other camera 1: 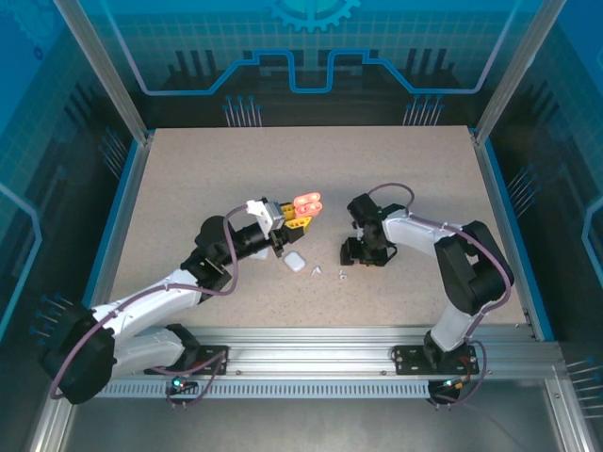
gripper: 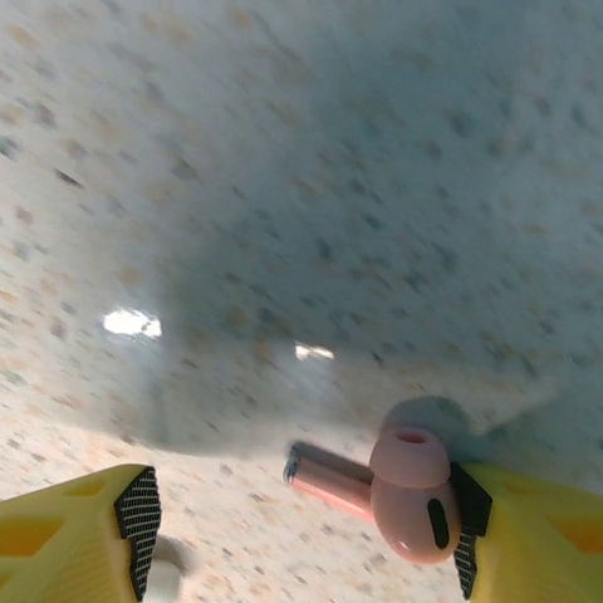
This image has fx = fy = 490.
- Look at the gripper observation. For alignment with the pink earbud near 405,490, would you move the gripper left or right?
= right
